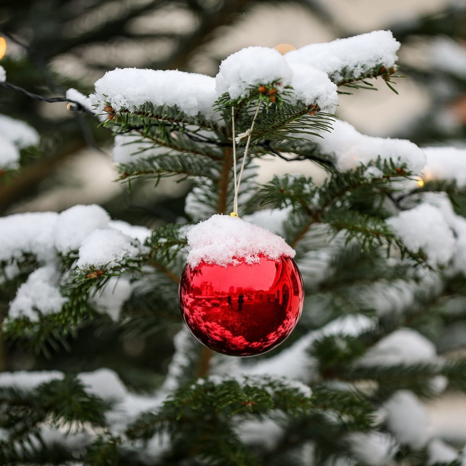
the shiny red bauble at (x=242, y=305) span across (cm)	7.9
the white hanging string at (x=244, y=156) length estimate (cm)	7.9
